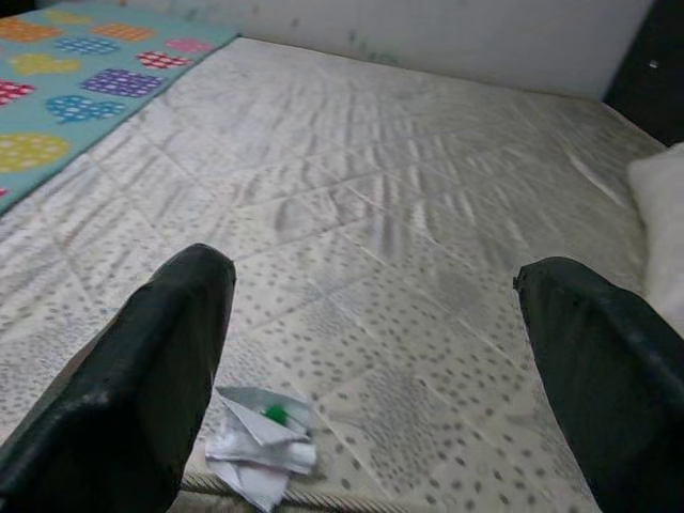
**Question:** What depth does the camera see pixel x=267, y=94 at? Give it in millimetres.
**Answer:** 984 millimetres

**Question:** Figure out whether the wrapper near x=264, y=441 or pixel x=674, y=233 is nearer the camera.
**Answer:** the wrapper near x=264, y=441

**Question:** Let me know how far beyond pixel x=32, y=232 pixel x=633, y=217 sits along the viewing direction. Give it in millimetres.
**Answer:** 294 millimetres

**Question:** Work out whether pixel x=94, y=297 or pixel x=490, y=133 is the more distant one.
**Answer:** pixel x=490, y=133

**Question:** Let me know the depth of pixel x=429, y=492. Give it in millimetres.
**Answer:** 329 millimetres

